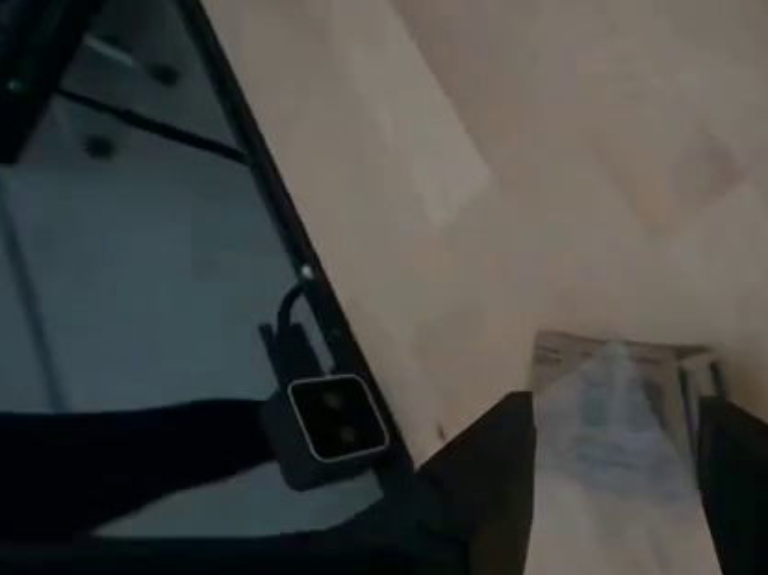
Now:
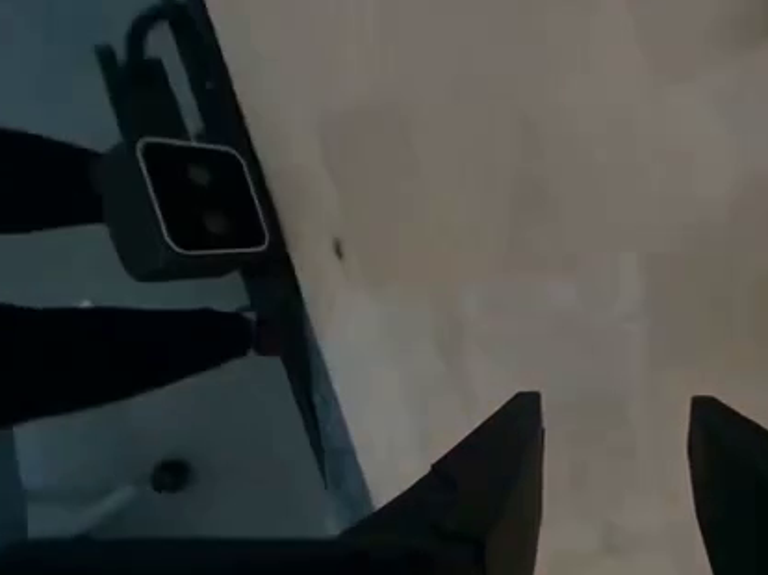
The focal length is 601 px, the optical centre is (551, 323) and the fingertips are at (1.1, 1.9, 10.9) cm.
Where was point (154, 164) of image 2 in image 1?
[300, 398]
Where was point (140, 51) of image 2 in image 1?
[286, 321]
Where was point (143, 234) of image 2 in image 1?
[298, 454]
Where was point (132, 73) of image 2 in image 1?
[281, 336]
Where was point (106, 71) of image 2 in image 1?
[265, 340]
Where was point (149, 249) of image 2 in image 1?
[303, 465]
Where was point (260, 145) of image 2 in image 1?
[374, 366]
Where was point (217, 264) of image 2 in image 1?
[354, 465]
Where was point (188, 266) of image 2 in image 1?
[332, 472]
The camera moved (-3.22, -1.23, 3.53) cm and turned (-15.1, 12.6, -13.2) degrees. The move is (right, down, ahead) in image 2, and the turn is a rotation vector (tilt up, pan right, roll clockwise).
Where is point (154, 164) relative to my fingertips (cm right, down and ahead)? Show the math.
Match in image 1: (300, 398)
Lens distortion: small, but there's too little parallax to triangulate reliably
Depth ~ 19.9 cm
Right of the camera ~ -13.3 cm
Down from the camera ~ -5.4 cm
From the fingertips = (right, down, depth) - fingertips = (-13.3, -5.4, 19.9) - (1.1, 1.9, 10.9) = (-14.4, -7.3, 9.0) cm
Between the fingers? no
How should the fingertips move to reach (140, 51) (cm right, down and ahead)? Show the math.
Match in image 1: (286, 321)
Lens distortion: small, but there's too little parallax to triangulate reliably
Depth ~ 22.7 cm
Right of the camera ~ -15.8 cm
Down from the camera ~ -10.5 cm
From the fingertips = (right, down, depth) - fingertips = (-15.8, -10.5, 22.7) - (1.1, 1.9, 10.9) = (-16.9, -12.4, 11.8) cm
Between the fingers? no
